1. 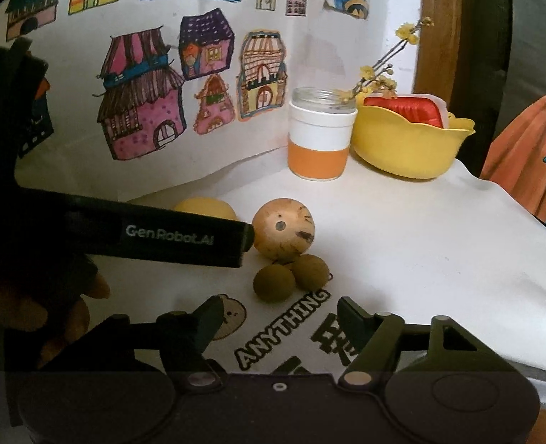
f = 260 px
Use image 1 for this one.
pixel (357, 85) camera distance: 29.0 cm
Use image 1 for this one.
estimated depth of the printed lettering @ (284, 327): 17.4 cm
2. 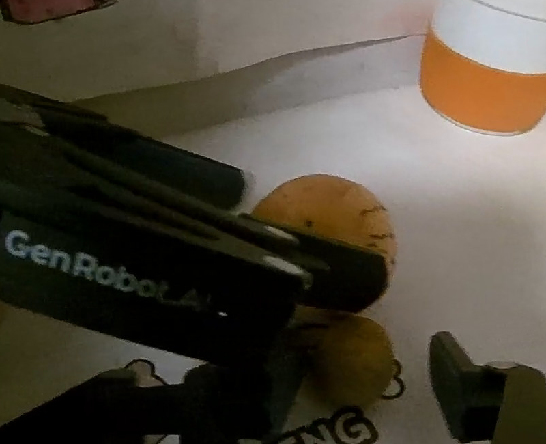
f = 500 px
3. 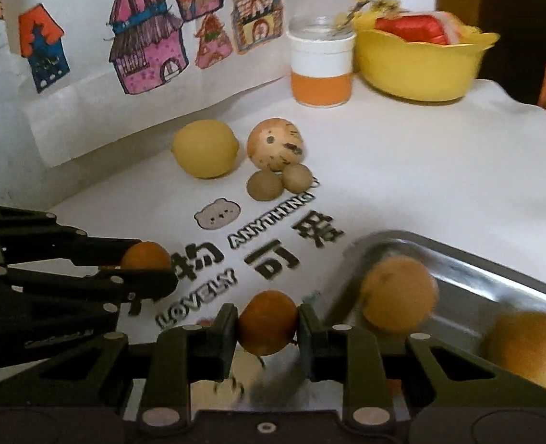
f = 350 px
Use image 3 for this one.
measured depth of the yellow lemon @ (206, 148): 31.3 cm
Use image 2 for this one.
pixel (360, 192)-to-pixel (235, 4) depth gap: 5.0 cm
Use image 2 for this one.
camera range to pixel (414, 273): 19.8 cm
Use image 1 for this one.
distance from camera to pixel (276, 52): 26.8 cm
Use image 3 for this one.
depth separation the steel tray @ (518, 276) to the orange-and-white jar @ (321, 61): 18.3 cm
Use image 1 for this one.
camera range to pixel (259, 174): 34.0 cm
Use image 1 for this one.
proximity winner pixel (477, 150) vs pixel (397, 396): pixel (397, 396)
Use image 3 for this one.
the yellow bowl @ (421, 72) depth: 38.4 cm
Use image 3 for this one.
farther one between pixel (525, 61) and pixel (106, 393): pixel (525, 61)
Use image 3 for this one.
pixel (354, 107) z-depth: 44.1 cm
